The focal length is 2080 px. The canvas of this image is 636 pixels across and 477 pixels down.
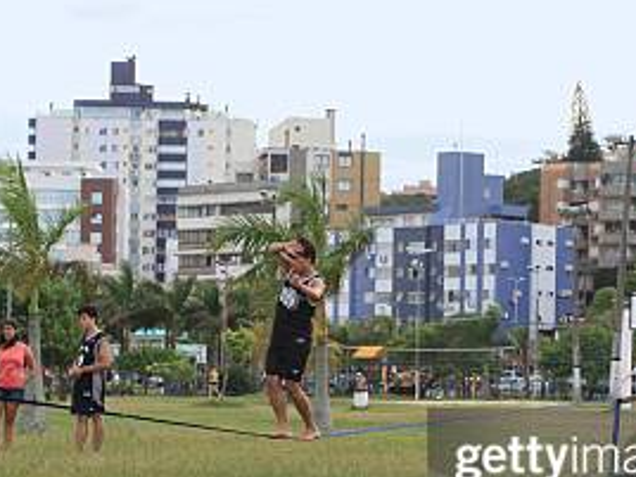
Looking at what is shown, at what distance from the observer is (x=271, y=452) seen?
25430 millimetres

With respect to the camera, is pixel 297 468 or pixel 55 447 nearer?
pixel 297 468

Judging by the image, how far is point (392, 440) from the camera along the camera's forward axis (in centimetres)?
3119

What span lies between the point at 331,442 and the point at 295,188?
12296 mm

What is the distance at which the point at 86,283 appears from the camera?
38205 millimetres

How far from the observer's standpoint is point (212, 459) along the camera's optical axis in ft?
77.1

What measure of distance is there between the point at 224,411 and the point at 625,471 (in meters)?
44.5

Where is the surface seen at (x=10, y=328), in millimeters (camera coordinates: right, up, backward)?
(-3698, -1085, -25003)

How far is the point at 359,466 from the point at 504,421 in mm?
8916

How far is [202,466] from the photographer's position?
22.0 m

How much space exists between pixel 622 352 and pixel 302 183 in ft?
39.7

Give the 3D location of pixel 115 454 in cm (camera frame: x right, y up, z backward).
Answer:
(-241, -257, -2466)

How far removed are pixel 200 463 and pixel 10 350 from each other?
3.47 m

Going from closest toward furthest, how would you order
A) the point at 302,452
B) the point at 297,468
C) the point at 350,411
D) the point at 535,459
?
the point at 535,459, the point at 297,468, the point at 302,452, the point at 350,411

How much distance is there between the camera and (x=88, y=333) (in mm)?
23014

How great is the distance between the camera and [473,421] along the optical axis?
13.1 meters

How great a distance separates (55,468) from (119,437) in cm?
896

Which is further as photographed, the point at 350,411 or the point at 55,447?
the point at 350,411

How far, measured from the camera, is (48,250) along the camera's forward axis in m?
35.8

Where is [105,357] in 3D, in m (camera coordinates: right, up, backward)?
(-2.31, -1.29, -22.55)

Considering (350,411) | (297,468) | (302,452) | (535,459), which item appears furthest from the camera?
(350,411)

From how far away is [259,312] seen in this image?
45.6 metres
